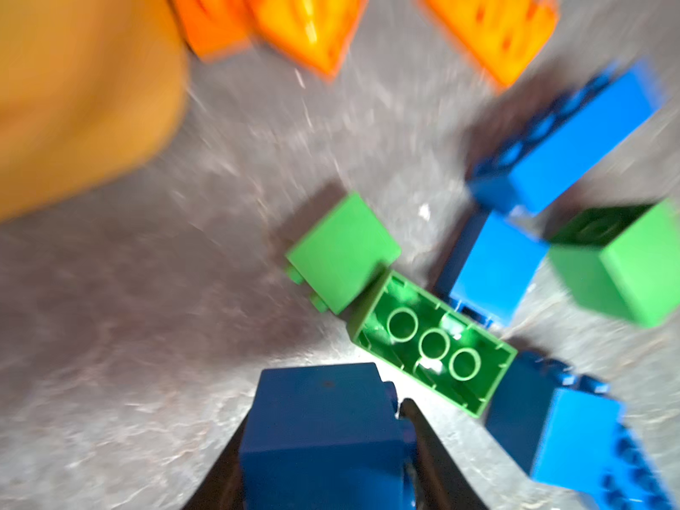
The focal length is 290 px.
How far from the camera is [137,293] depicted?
0.414 feet

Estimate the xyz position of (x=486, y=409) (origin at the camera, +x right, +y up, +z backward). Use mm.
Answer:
(76, -74, -151)

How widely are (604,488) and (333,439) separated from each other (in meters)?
0.153

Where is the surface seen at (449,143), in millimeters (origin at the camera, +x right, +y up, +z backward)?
(52, 49, -137)

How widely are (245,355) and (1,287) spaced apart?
10.7 centimetres

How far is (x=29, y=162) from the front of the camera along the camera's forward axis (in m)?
0.113

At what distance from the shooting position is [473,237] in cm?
12.9

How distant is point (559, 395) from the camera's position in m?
0.119

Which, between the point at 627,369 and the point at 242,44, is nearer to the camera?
the point at 242,44

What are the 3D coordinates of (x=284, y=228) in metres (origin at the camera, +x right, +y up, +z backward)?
(-0.026, 0.011, -0.131)

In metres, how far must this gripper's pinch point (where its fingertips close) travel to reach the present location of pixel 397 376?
0.059

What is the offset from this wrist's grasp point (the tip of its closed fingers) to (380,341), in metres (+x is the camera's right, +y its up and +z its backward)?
(0.021, 0.015, -0.033)

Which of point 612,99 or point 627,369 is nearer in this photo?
point 612,99

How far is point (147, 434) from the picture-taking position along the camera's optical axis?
0.131 meters

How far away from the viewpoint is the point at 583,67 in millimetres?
142

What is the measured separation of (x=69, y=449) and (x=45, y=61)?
0.514ft

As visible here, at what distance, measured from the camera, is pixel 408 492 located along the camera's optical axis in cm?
8.1

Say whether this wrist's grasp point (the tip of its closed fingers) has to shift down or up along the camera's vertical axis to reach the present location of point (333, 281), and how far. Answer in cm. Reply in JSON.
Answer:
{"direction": "up", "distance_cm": 4.0}

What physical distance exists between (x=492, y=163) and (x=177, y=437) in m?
0.182

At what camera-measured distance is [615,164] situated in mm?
148

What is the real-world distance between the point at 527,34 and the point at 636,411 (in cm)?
19.1

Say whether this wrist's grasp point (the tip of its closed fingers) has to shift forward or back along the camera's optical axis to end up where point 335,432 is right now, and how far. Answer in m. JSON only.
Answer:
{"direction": "back", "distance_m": 0.024}

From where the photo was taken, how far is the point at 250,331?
0.437 ft

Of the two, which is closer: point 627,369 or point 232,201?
point 232,201

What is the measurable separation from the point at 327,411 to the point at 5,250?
0.151m
